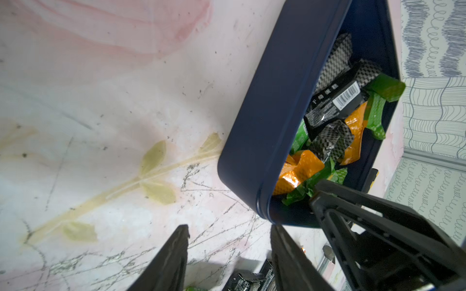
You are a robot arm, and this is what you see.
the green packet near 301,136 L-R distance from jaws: right 7.6 centimeters
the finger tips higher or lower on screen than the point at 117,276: higher
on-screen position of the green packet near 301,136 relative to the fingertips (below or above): above
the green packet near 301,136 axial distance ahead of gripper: 9.4 centimeters
